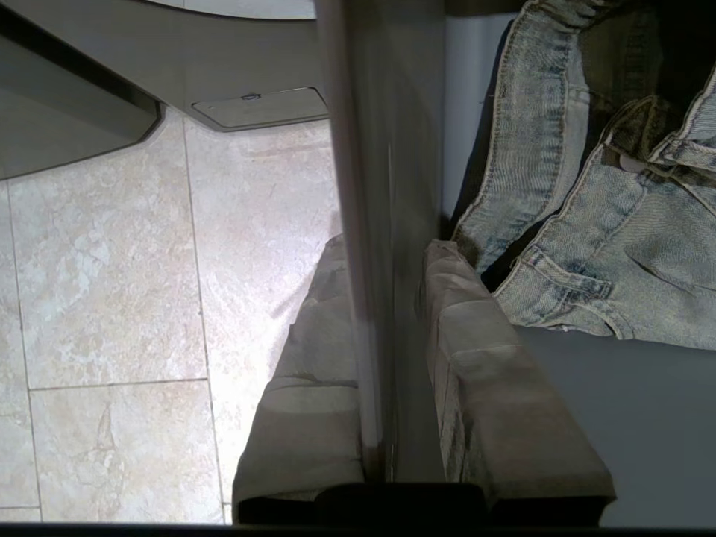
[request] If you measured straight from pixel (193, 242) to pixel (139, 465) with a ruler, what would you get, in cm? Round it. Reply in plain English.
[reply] The Euclidean distance from pixel (193, 242) to pixel (139, 465) measures 39 centimetres.
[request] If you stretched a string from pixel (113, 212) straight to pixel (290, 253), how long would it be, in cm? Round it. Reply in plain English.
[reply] The distance separating pixel (113, 212) and pixel (290, 253) is roughly 32 centimetres.
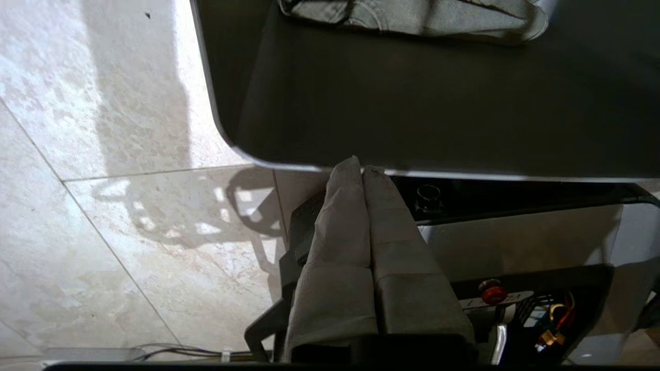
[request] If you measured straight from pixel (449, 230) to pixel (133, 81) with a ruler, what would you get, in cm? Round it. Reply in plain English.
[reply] The Euclidean distance from pixel (449, 230) to pixel (133, 81) measures 44 centimetres.
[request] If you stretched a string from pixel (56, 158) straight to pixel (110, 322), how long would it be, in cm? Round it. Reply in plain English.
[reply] The distance separating pixel (56, 158) and pixel (110, 322) is roughly 48 centimetres.
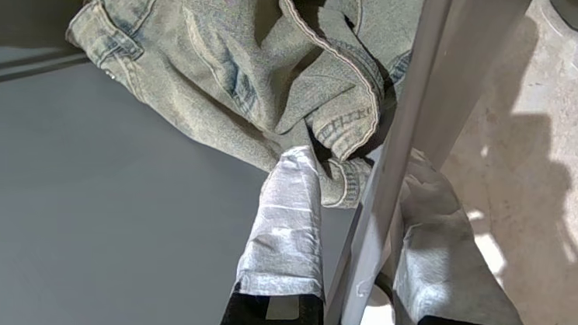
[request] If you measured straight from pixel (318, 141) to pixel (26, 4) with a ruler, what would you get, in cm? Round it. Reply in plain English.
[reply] The Euclidean distance from pixel (318, 141) to pixel (26, 4) measures 23 centimetres.
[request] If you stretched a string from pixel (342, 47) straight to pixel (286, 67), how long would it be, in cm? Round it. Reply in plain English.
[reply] The distance separating pixel (342, 47) and pixel (286, 67) is roughly 4 centimetres.
